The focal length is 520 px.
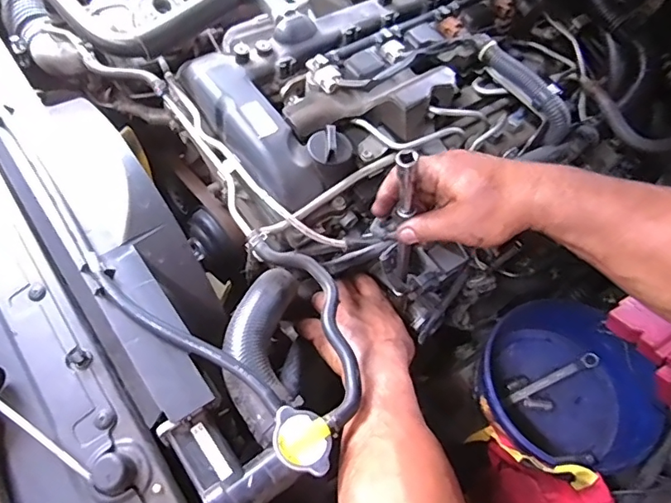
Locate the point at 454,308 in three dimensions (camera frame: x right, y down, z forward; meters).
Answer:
(0.151, 0.073, 0.661)

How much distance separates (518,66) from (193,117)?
36.5cm

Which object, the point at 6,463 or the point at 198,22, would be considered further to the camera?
the point at 198,22

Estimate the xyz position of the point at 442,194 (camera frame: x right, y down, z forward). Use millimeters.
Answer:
(85, -46, 421)

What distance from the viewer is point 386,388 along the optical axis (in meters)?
0.461

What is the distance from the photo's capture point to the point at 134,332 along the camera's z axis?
0.446 metres

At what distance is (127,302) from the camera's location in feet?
1.479

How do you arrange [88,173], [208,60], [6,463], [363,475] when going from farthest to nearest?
[208,60] → [88,173] → [6,463] → [363,475]

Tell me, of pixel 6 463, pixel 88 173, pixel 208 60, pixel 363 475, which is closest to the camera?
pixel 363 475

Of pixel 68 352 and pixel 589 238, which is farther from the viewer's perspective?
pixel 68 352

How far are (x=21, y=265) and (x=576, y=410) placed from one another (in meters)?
0.653

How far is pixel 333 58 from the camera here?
59.1cm

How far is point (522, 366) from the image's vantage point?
0.662 m

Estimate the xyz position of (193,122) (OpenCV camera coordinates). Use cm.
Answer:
(-16.4, -14.8, 59.5)

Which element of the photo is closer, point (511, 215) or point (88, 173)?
point (511, 215)

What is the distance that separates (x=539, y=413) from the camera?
638mm

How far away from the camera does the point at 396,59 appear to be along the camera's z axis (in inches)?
24.22

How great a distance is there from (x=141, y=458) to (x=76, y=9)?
1.672 ft

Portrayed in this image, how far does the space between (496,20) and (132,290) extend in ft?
1.851

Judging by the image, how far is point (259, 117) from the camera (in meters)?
0.560

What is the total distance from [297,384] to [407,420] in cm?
15.2

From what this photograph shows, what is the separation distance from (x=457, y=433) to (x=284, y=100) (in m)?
0.450

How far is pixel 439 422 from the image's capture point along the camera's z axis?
631 millimetres
